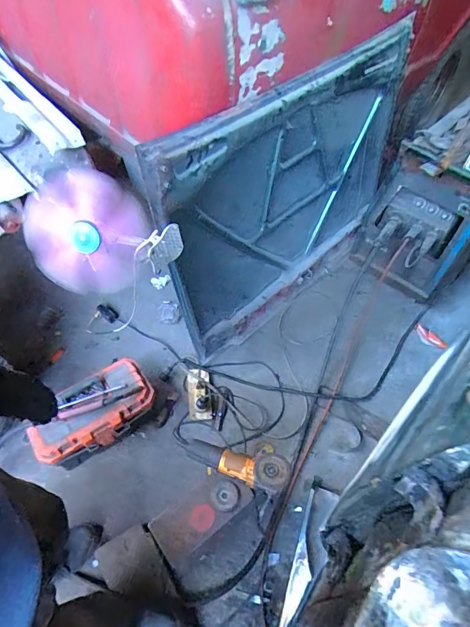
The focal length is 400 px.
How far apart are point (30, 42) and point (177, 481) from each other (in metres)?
1.614

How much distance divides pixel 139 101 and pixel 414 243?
3.697ft

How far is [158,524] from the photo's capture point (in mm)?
1060

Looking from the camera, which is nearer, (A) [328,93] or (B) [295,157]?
(A) [328,93]

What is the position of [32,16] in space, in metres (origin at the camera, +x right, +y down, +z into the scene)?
(-0.669, -0.981, 1.319)

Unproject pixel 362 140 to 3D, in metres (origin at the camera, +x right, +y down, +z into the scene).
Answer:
(0.571, -0.777, 1.791)

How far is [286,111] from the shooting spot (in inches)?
47.15

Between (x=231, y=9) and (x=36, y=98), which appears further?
(x=36, y=98)

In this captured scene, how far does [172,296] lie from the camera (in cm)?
172.3

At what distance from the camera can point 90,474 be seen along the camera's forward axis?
1.330 metres

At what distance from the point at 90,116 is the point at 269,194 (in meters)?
0.684

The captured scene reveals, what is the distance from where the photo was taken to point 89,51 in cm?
120.6

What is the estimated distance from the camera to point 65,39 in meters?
1.267

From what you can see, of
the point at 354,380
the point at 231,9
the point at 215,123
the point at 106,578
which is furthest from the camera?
the point at 354,380

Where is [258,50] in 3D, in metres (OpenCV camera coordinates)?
(0.059, -0.651, 0.985)

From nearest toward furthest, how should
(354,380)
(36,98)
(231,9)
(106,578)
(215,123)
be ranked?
(231,9), (215,123), (106,578), (36,98), (354,380)

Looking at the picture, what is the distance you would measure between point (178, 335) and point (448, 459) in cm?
128.3

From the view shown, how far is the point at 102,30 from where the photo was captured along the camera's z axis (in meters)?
1.072

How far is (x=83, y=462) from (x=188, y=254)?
0.787m

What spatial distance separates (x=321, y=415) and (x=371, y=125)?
135.8 cm

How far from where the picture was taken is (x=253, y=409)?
4.929 feet

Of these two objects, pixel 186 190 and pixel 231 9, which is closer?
pixel 231 9

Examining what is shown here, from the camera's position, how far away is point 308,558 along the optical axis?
115.7cm
